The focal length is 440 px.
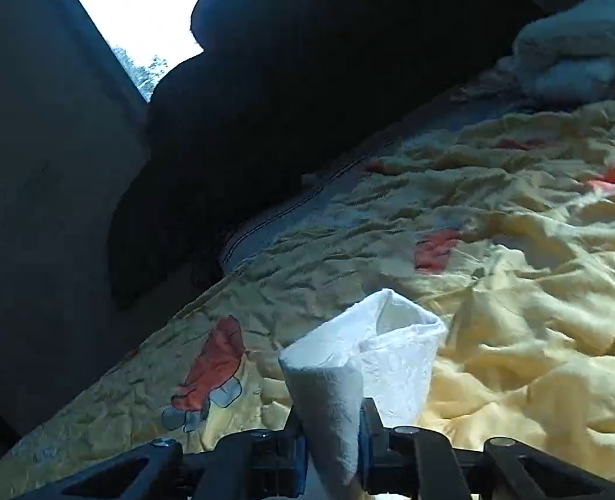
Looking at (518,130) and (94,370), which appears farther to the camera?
(94,370)

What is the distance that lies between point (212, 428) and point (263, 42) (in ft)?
4.459

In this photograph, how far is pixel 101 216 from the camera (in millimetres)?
1389

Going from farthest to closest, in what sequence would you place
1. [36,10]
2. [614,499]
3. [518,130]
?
[36,10]
[518,130]
[614,499]

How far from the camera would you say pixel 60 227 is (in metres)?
1.354

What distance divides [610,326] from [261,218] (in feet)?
3.756

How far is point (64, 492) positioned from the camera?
59 mm

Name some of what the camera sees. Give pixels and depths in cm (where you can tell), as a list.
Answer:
- bedspread (572, 280): 21.6 cm
- crumpled pale cloth (601, 37): 55.8 cm
- white towel (371, 361)

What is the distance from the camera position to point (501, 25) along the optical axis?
1586 mm

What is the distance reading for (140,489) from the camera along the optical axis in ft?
0.206

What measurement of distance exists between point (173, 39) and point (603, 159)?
4.818ft

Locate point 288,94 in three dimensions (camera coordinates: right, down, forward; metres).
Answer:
(-0.066, -0.529, 1.429)

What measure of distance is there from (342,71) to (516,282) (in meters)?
1.369

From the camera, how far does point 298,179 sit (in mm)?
1479

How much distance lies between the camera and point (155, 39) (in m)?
1.395

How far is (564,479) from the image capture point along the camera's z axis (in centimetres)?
6.2

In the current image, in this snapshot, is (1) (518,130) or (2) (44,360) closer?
(1) (518,130)

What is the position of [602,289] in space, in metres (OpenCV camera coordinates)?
(0.160, 0.016, 0.200)
